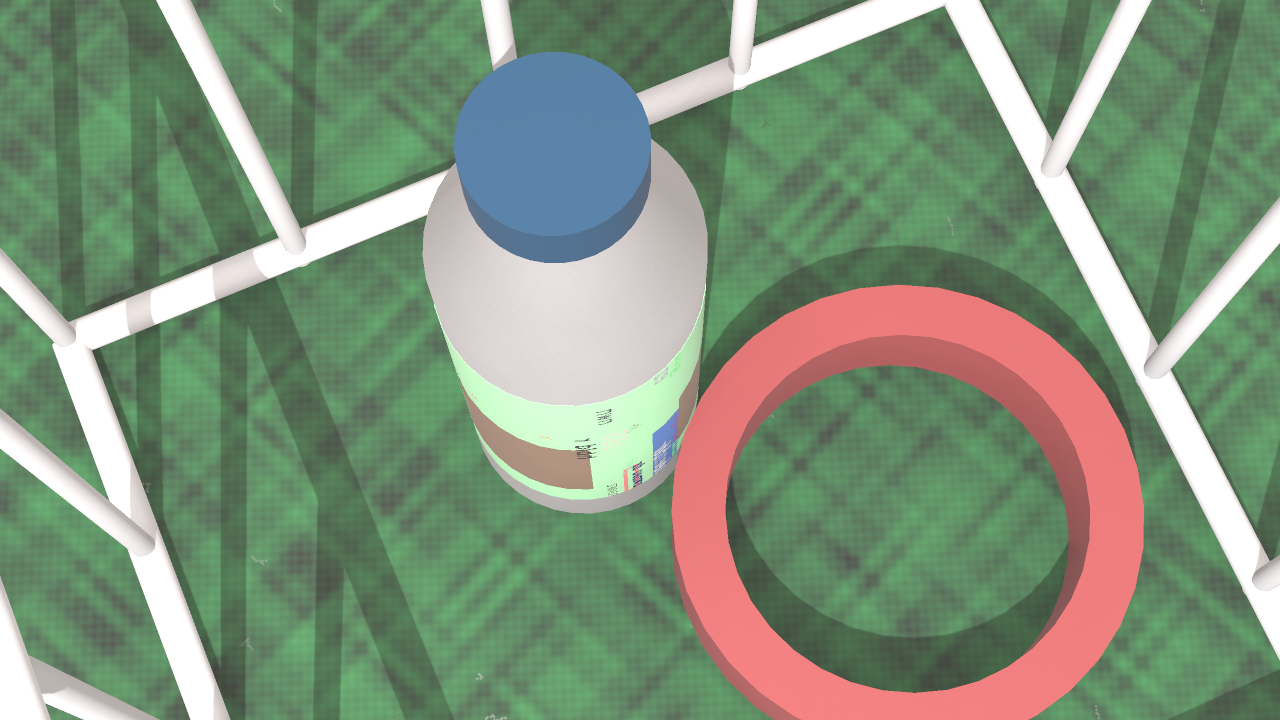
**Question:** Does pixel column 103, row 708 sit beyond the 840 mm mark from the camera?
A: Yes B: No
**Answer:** B

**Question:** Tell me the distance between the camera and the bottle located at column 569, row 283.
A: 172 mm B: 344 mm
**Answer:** B

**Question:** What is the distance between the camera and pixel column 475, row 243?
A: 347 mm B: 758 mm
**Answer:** A

